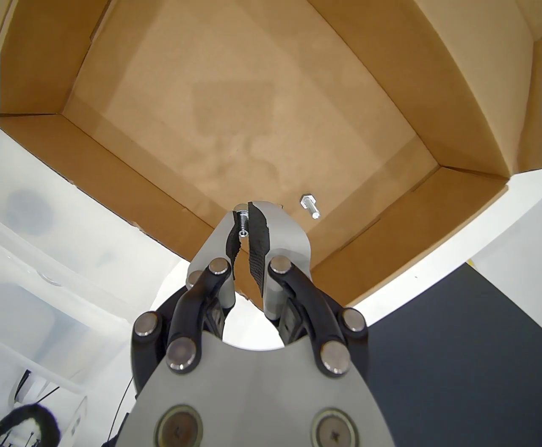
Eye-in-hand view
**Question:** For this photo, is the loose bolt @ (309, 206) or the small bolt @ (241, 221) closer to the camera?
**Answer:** It's the small bolt.

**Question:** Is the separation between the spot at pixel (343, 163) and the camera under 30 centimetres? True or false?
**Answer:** True.

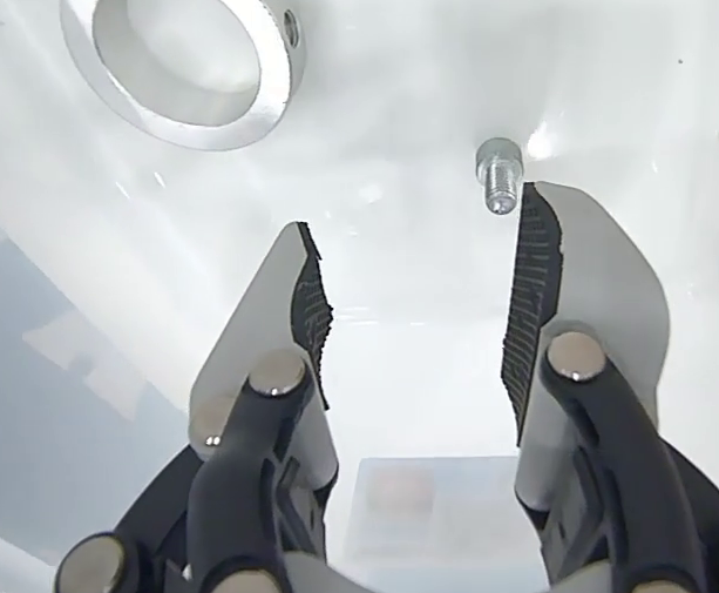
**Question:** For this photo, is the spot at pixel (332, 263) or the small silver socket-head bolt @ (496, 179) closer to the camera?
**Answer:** It's the small silver socket-head bolt @ (496, 179).

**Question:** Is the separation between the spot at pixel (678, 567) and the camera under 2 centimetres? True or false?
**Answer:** False.

